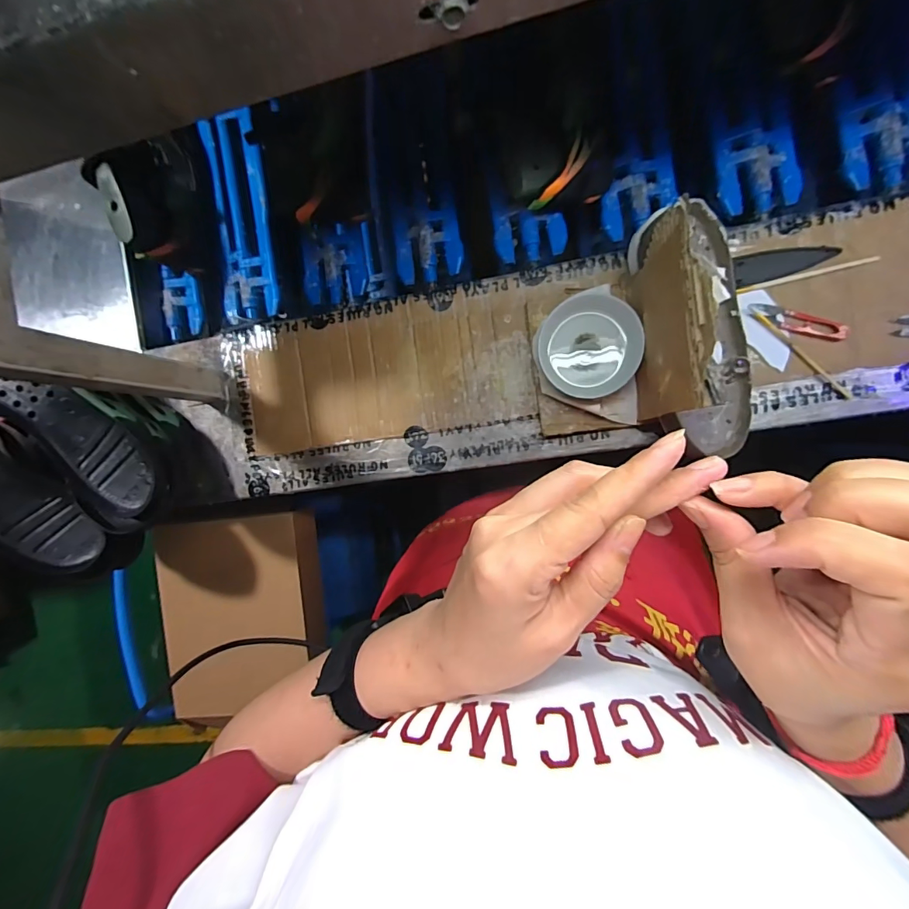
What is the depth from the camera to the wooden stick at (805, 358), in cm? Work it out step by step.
Edges: (753, 311), (852, 400)
True size parallel to the image plane ≈ 15.0 cm
Size in the image = √((852 − 753)² + (400 − 311)²) = 133 px
Focal length ≈ 440 px
Depth = focal length × true size ÷ size in the image = 440 × 15.0 ÷ 133 = 49.6 cm
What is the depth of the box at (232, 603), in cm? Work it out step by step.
Edges: (222, 519), (222, 726)
True size parallel to the image plane ≈ 38.7 cm
Size in the image = 726 − 519 = 207 px
Depth = focal length × true size ÷ size in the image = 440 × 38.7 ÷ 207 = 82.3 cm
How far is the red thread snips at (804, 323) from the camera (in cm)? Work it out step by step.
Edges: (746, 310), (847, 336)
True size parallel to the image plane ≈ 11.8 cm
Size in the image = √((847 − 746)² + (336 − 310)²) = 104 px
Depth = focal length × true size ÷ size in the image = 440 × 11.8 ÷ 104 = 49.9 cm
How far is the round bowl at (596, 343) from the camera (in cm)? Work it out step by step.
Edges: (589, 289), (589, 400)
True size parallel to the image plane ≈ 13.0 cm
Size in the image = 400 − 289 = 111 px
Depth = focal length × true size ÷ size in the image = 440 × 13.0 ÷ 111 = 51.5 cm
